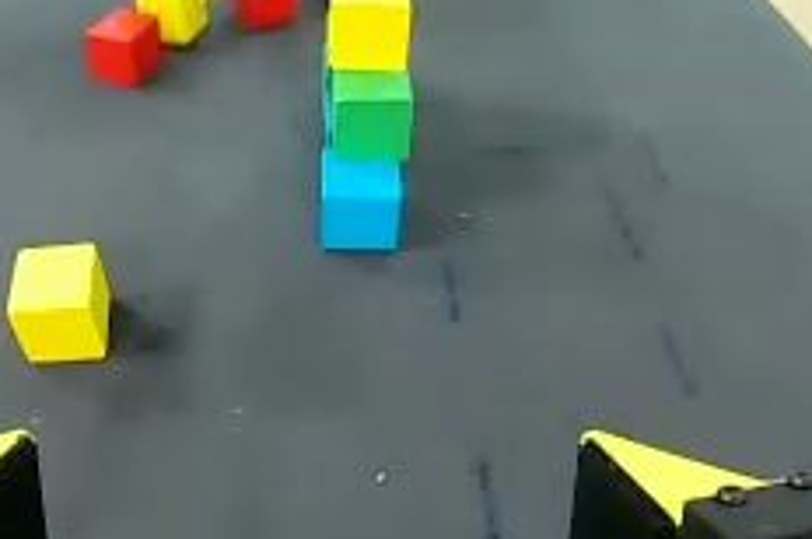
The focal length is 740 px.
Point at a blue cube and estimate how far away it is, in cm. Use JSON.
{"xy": [362, 194], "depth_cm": 28.1}
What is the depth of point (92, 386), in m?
0.245
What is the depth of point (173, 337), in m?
0.263
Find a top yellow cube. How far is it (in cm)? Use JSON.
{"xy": [369, 1], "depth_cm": 27.1}
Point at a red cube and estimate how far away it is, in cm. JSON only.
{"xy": [120, 43], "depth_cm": 37.4}
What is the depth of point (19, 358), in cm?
25.2
